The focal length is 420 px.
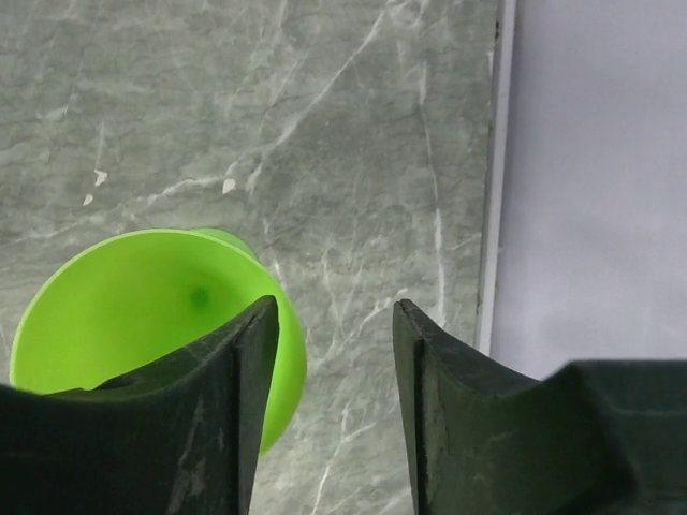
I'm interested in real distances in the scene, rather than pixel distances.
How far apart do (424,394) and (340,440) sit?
255 millimetres

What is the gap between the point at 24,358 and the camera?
0.116m

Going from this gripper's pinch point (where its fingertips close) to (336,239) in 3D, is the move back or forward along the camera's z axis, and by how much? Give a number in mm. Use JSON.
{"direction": "forward", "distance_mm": 156}

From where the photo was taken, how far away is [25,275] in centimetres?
25.6

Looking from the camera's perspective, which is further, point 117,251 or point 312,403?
point 312,403

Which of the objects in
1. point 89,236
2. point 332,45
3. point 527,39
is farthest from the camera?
point 527,39

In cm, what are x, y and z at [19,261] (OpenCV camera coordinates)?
(-20.2, 0.4, 25.4)

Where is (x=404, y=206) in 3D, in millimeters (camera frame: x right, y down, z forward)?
(39, -36, 318)

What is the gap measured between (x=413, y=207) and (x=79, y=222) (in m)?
0.225

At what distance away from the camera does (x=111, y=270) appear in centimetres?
13.5

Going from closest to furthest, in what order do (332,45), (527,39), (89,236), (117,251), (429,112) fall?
(117,251) → (89,236) → (332,45) → (429,112) → (527,39)

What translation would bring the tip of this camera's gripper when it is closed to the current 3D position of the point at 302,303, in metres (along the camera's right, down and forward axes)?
(-0.032, 0.018, 0.154)

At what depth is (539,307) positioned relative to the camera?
1.096ft

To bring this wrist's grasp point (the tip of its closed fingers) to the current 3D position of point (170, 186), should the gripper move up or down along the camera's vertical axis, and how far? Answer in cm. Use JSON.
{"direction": "up", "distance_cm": 6.1}

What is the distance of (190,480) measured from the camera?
0.224ft

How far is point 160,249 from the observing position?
0.142m

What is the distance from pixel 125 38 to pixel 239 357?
257 mm

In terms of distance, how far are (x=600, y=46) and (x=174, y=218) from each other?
31.0 centimetres

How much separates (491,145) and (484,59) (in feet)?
0.215

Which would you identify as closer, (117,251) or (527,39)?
(117,251)

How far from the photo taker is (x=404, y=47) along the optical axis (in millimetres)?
307

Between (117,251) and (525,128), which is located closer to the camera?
(117,251)

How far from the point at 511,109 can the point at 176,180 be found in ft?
0.875

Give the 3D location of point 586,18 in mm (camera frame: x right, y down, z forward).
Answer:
(167, -168, 297)

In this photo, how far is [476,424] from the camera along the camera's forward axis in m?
0.058

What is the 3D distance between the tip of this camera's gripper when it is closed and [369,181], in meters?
0.175

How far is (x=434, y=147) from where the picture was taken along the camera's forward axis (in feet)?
1.050
